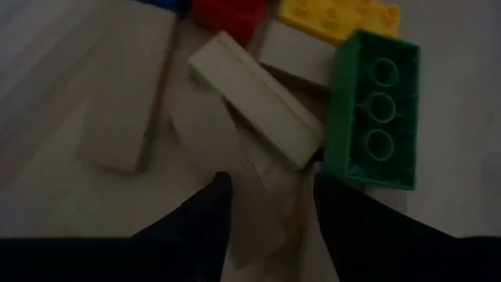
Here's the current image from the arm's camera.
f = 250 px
**Question:** What's the depth to the green block near (369, 157)? [cm]
**Answer:** 9.7

**Question:** Estimate the sideways and vertical offset of the green block near (369, 157) from the gripper's line of sight. [cm] Count right and up as positive.
**Answer:** 3.5, 1.7

